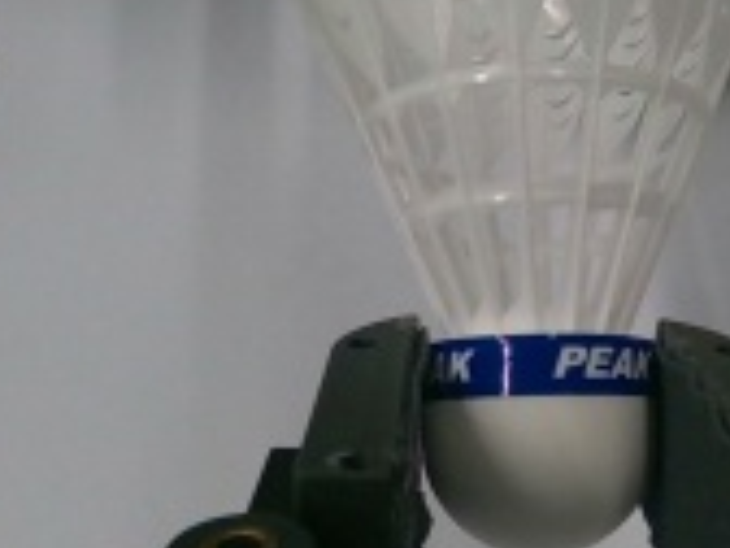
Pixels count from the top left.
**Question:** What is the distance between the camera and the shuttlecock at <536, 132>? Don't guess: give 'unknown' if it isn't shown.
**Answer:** 8.9 cm.

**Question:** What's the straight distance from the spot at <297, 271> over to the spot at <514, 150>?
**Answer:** 13.4 cm.

